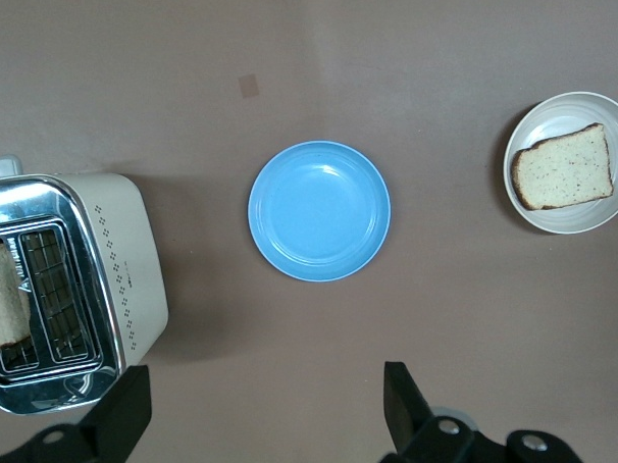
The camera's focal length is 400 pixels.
Please estimate the fingertips' distance from the blue plate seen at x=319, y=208. Give it in centimetres. Roughly is fine.
=> 41 centimetres
The gripper should point straight at the toaster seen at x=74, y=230. How far must it move in each in-plane direction in centimetres? Roughly is fine.
=> 21 centimetres left / 3 centimetres up
What is the projected distance from the fingertips to the toaster along the approach direction in centimetres? Roughly is fine.
=> 23 centimetres
